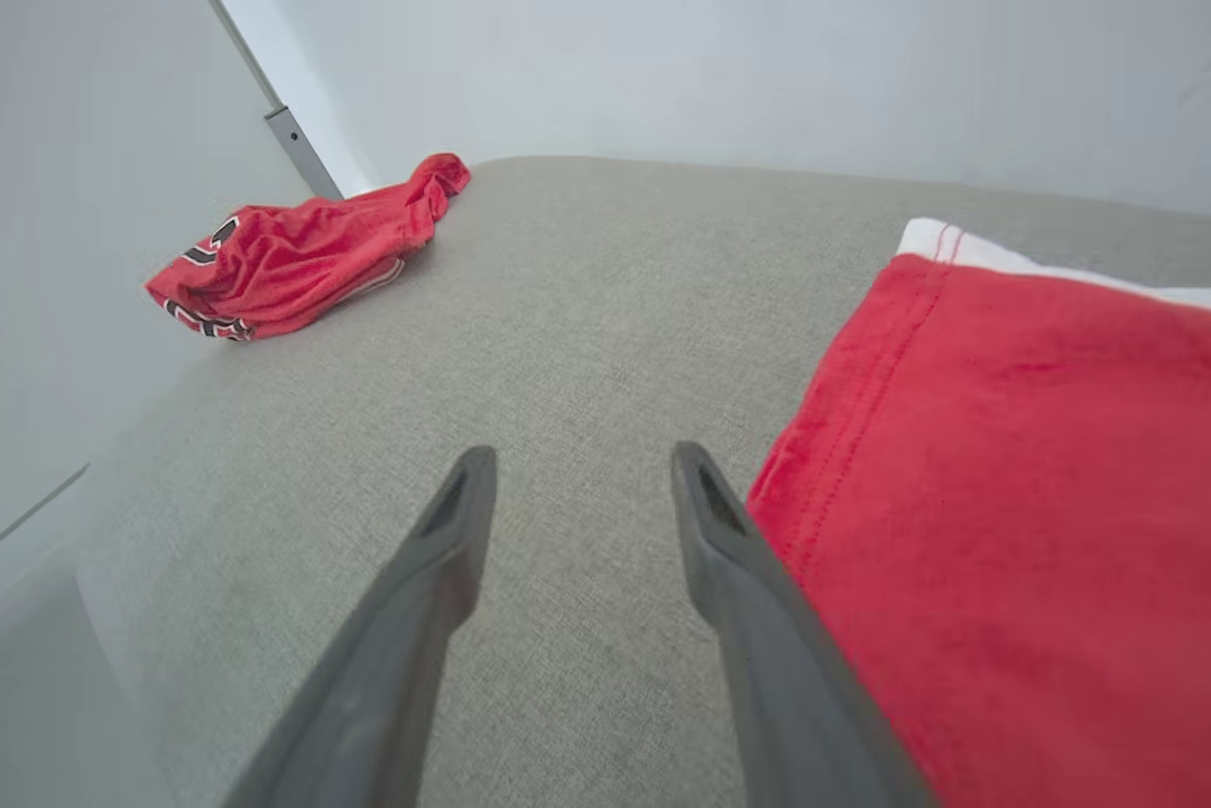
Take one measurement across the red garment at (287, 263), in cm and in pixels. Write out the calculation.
Physical size ≈ 20.3 cm
Edge pixels: (156, 299), (433, 224)
Size in pixels = sqrt((433 - 156)^2 + (299 - 224)^2) = 287 px
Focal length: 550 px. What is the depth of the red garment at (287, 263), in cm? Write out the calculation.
Depth = focal length * physical size / size in pixels = 550 * 20.3 / 287 = 38.9 cm
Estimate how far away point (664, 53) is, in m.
0.53
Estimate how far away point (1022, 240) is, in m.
0.25
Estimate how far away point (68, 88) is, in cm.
72.3
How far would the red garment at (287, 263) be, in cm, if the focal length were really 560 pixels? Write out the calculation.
Depth = focal length * physical size / size in pixels = 560 * 20.3 / 287 = 39.6 cm
